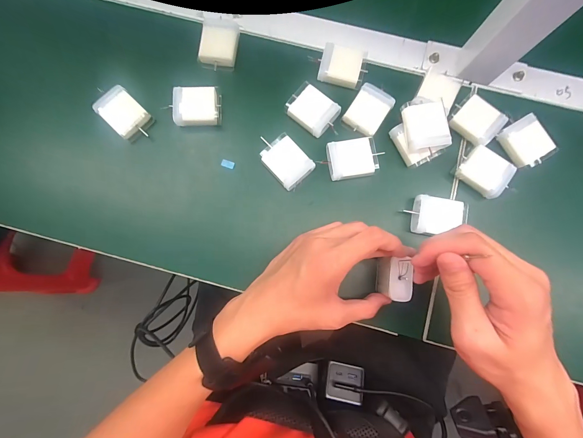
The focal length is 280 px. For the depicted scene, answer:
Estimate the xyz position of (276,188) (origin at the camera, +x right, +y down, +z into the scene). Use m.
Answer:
(-0.018, -0.035, 0.316)

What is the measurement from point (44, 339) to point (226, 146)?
1.142 metres

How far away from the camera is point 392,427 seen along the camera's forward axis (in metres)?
0.334

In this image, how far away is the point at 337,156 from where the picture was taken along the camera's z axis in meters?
0.304

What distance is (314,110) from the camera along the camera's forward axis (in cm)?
31.3

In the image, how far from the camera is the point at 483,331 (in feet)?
0.633

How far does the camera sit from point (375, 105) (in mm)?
314

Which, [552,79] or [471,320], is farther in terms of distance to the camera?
[552,79]

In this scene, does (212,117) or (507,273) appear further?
(212,117)

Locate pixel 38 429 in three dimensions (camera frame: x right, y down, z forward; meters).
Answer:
(-0.938, 0.781, 1.020)

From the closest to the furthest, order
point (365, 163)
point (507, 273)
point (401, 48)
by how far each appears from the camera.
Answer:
point (507, 273), point (365, 163), point (401, 48)

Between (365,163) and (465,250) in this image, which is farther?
(365,163)

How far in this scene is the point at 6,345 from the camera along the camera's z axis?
0.898 m

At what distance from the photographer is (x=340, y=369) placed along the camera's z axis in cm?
38.0

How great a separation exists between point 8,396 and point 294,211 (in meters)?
1.290

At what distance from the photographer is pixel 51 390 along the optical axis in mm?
1041

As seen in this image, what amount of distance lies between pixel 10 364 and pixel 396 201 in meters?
1.314

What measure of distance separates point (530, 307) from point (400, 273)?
0.096m

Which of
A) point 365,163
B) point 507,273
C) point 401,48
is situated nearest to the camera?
point 507,273

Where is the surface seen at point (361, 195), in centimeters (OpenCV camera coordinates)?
(8.0, -2.6, 31.9)

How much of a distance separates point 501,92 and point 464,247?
0.821 feet

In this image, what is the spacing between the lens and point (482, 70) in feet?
1.019

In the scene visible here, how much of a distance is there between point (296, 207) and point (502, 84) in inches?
11.27
